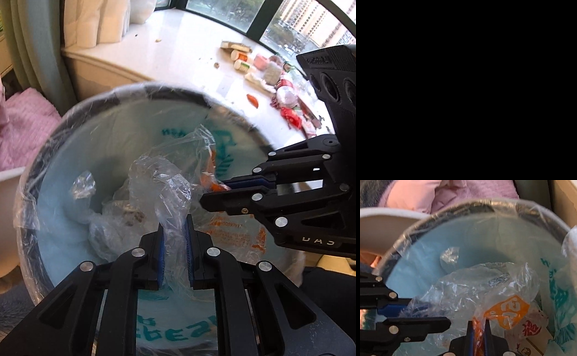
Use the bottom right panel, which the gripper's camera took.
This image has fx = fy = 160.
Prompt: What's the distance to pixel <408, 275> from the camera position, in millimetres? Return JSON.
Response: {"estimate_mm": 215}

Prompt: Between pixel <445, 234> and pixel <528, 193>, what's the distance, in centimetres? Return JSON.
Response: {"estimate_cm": 44.5}

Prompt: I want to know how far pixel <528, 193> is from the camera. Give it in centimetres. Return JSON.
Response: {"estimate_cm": 49.2}

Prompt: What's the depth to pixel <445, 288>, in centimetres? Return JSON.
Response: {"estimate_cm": 13.3}

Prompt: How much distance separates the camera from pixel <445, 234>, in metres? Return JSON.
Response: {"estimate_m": 0.201}

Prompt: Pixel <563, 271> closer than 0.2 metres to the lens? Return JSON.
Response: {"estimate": true}

